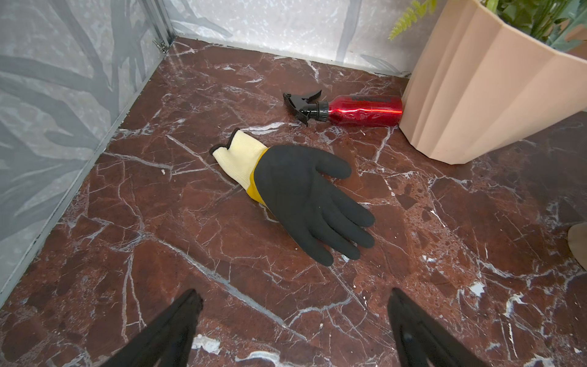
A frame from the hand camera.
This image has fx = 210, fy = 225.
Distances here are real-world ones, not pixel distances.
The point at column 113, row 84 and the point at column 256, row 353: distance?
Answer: About 0.468 meters, straight-line.
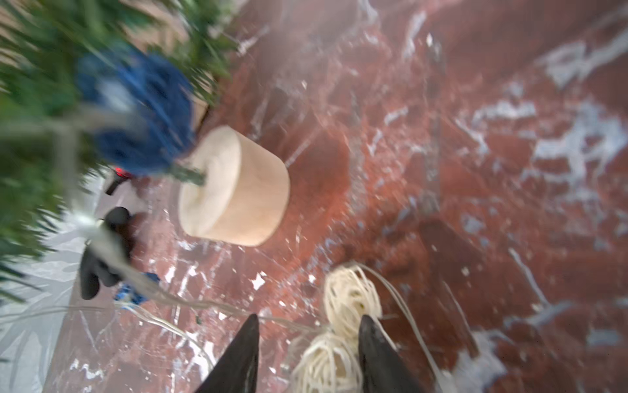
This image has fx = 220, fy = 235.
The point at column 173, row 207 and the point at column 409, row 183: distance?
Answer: About 0.310 meters, straight-line.
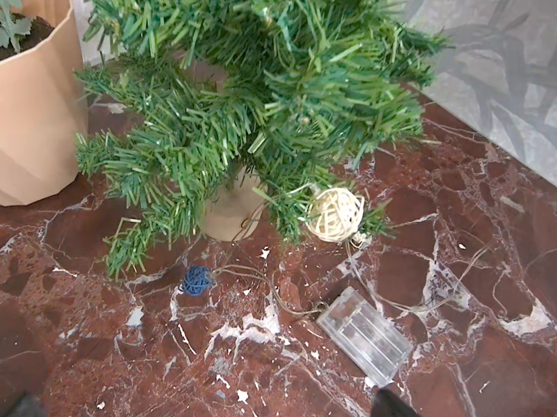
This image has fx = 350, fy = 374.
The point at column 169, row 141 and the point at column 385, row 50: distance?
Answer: About 0.147 meters, straight-line.
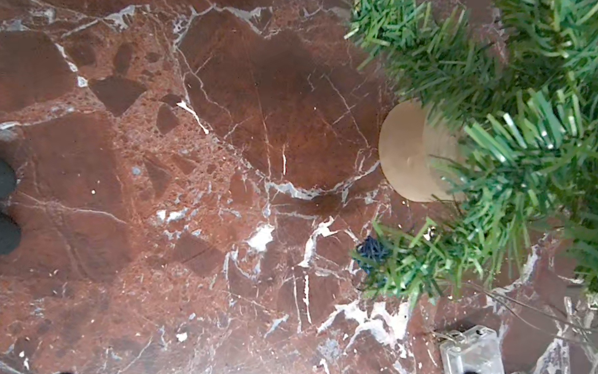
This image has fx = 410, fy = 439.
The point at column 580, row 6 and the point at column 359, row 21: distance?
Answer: About 0.086 meters, straight-line.
